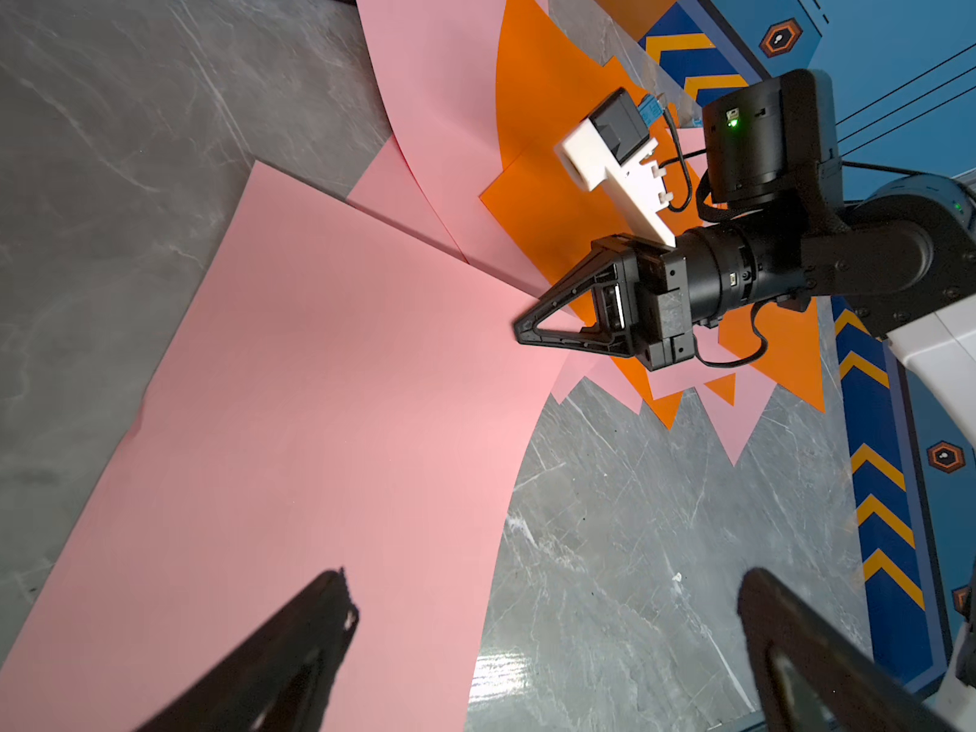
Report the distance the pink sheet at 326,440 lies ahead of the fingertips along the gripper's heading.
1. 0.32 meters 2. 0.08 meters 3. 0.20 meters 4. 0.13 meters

4

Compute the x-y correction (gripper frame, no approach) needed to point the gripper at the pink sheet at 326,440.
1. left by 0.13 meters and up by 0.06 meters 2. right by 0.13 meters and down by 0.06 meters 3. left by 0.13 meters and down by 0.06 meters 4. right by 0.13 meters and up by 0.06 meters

3

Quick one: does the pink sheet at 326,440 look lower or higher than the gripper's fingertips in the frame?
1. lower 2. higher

2

